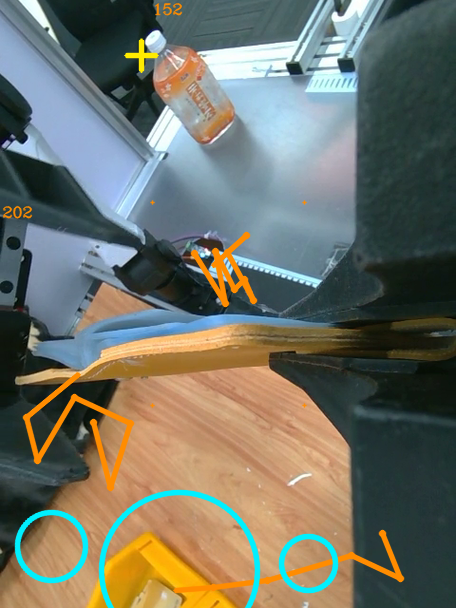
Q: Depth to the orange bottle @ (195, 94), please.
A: 74.9 cm
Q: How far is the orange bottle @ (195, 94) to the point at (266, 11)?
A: 208.7 cm
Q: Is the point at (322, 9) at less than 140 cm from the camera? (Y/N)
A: Y
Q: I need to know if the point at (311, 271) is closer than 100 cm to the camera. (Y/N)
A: Y
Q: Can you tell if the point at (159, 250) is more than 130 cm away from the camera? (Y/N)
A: N
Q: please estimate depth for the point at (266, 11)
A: 239.3 cm
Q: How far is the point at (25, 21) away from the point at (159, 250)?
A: 44.7 cm
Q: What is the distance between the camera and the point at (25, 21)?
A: 68.9 cm
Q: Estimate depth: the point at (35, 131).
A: 49.1 cm
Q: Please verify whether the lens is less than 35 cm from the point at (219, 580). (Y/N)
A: N
